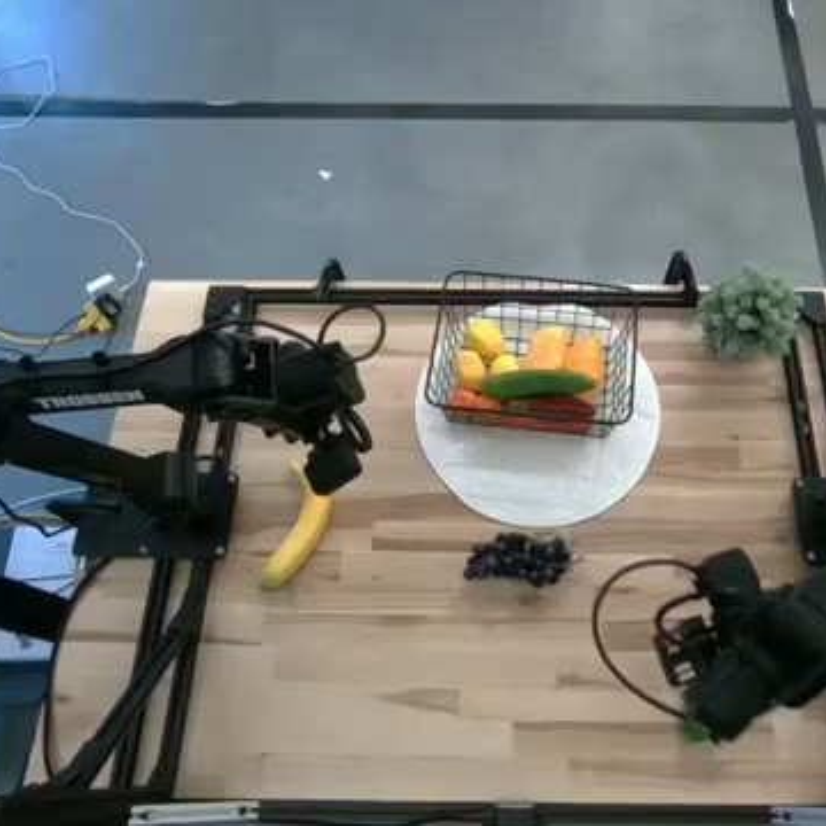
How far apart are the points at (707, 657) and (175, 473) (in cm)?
66.1
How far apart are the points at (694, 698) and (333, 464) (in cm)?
44.7
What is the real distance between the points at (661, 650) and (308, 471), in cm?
43.0
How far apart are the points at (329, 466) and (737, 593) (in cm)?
45.7
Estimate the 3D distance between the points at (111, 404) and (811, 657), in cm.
65.6
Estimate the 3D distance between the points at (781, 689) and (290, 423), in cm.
54.6
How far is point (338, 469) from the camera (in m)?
0.825
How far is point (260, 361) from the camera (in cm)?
73.1
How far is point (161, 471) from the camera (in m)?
0.899
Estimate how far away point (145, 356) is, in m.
0.691
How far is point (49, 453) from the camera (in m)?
0.769
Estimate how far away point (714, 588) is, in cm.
72.4
